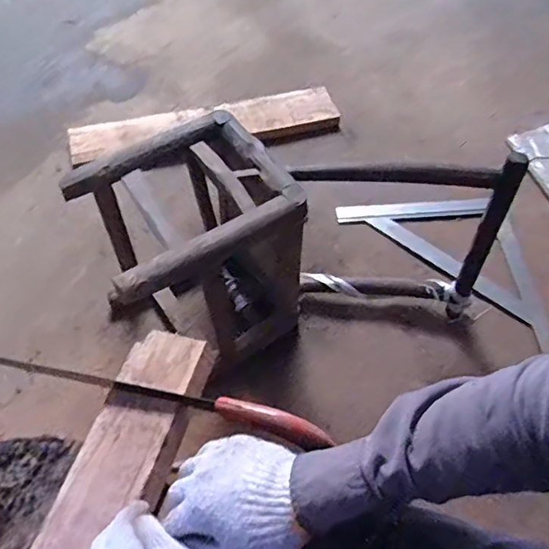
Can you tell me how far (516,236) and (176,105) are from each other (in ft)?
3.111

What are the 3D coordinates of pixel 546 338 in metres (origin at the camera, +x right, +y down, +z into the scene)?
(0.581, 0.137, 1.153)

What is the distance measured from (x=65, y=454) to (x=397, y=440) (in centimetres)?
41.4

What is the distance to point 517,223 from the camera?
1.222 metres

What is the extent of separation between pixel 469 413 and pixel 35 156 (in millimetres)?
1186

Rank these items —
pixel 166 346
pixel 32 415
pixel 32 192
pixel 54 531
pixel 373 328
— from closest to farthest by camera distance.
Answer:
pixel 54 531
pixel 166 346
pixel 32 415
pixel 373 328
pixel 32 192

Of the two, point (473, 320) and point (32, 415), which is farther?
point (473, 320)

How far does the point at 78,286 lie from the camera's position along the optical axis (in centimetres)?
108.2

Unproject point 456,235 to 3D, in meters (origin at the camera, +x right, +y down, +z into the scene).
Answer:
(0.412, -0.089, 1.218)

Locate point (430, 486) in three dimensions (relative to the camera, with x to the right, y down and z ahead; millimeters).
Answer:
(119, 162, 413)

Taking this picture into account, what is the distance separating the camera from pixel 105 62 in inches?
60.07

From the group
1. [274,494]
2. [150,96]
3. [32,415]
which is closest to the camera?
[274,494]

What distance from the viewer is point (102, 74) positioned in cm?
150.9

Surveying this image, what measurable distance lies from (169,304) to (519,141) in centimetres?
96.1

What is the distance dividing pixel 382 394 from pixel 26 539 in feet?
2.030

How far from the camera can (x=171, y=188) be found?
124.4 centimetres

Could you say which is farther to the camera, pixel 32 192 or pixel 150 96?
pixel 150 96

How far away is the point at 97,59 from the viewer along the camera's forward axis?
1.530 m

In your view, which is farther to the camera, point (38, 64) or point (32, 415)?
point (38, 64)

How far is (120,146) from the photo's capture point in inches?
50.15

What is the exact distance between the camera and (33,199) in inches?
48.61

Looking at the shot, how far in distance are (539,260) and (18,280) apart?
1098mm

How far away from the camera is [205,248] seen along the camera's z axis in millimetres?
763
